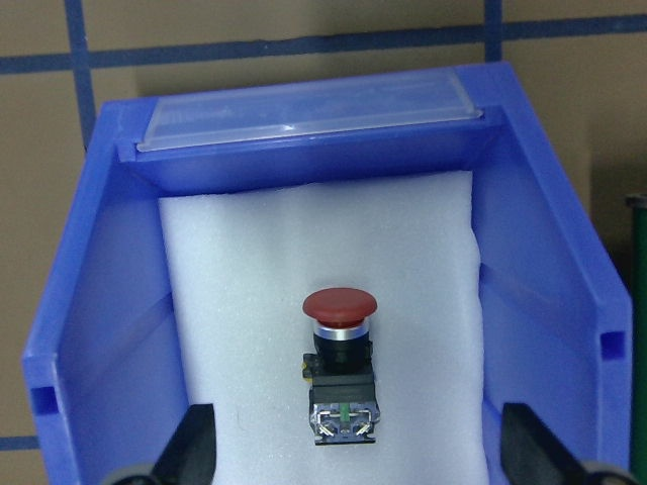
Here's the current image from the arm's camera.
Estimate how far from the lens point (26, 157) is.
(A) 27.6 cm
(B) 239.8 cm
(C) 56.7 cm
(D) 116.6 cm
A
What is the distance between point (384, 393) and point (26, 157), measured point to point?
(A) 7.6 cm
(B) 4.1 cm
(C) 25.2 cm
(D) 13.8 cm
C
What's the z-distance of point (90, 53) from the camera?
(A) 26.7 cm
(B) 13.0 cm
A
